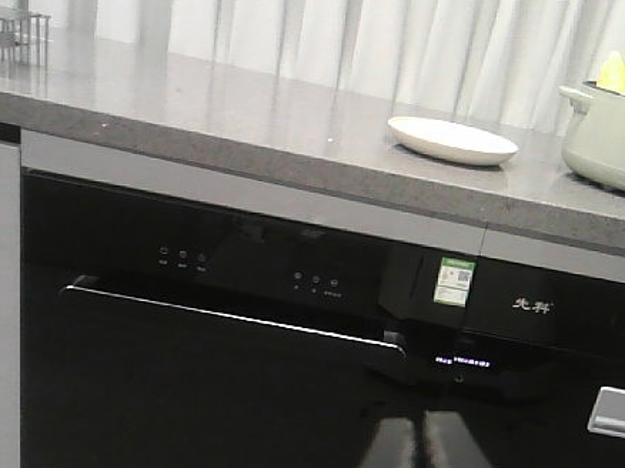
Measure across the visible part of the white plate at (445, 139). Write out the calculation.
Actual span ≈ 17.4 cm
Edge pixels: (391, 127), (510, 155)
Span in the image = √((510 - 391)² + (155 - 127)²) = 122 px
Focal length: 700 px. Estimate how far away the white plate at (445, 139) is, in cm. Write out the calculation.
Distance = focal length × actual span / span in the image = 700 × 17.4 / 122 = 99.8 cm
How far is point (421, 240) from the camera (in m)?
0.920
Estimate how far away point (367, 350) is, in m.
0.967
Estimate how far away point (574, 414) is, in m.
1.016
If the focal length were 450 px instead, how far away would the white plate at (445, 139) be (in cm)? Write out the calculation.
Distance = focal length × actual span / span in the image = 450 × 17.4 / 122 = 64.2 cm
